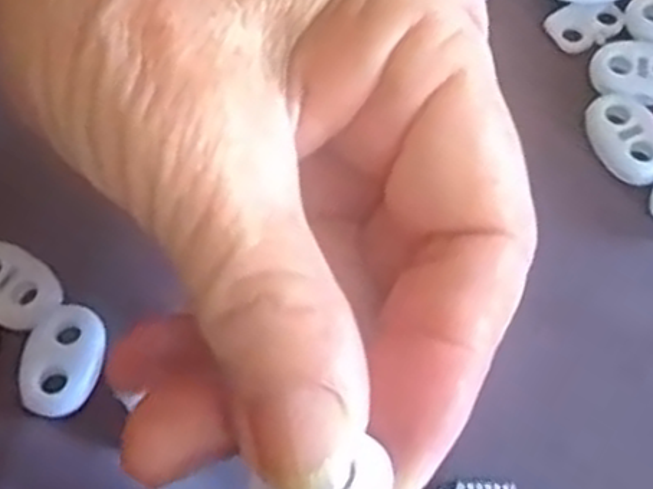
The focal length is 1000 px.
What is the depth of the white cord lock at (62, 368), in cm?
20.1
